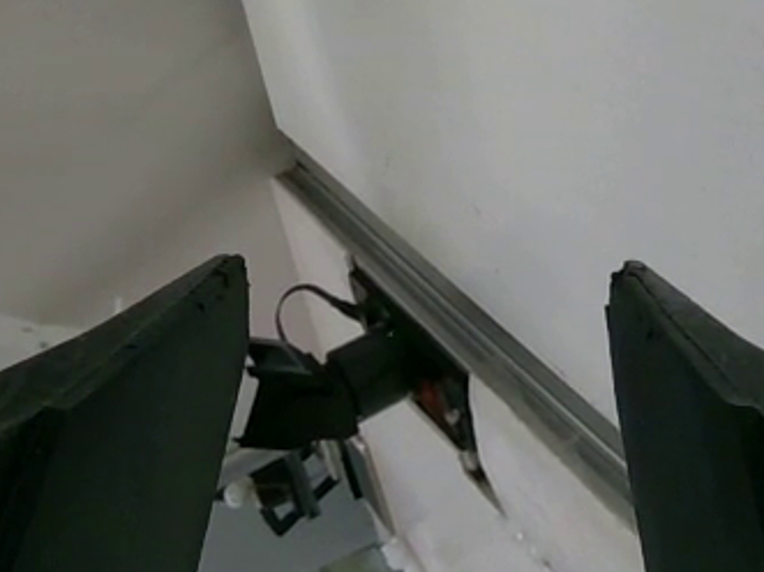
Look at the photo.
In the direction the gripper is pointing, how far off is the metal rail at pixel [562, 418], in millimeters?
151 millimeters
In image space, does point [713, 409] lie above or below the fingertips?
below
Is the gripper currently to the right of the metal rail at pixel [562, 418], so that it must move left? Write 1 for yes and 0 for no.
0
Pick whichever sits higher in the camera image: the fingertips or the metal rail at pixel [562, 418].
the fingertips
